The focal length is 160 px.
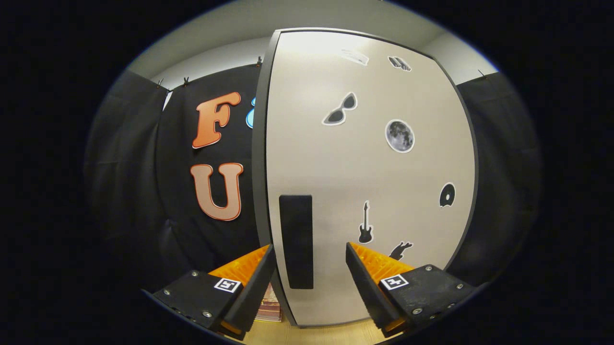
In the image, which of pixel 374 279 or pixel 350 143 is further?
pixel 350 143

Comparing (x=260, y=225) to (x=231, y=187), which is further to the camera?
(x=231, y=187)

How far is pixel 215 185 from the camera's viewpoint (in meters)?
0.667

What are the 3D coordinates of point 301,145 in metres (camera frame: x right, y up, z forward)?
(-0.009, 0.043, 0.186)

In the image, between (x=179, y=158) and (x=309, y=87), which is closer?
(x=309, y=87)

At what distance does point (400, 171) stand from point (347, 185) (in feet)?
0.275

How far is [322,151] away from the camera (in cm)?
18.7

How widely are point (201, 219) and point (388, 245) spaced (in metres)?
0.897

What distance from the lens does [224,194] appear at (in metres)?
0.674

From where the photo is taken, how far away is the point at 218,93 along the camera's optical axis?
2.137 feet

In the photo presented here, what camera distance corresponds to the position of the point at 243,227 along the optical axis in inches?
27.39

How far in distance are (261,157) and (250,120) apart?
60.2 cm

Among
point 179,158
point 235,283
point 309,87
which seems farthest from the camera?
point 179,158

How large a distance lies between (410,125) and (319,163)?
0.161 meters

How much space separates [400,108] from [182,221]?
1.093 metres

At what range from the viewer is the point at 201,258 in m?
0.683

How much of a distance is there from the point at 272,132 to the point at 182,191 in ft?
2.778

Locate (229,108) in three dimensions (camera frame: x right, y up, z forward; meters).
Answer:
(-0.414, 0.406, 0.657)

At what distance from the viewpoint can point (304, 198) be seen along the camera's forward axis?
0.617ft

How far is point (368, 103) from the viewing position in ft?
0.598

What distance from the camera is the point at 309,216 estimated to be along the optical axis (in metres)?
0.188

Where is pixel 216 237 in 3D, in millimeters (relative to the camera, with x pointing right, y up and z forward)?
(-527, -403, 700)

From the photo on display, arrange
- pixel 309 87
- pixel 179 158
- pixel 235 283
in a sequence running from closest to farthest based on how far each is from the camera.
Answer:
pixel 235 283 < pixel 309 87 < pixel 179 158
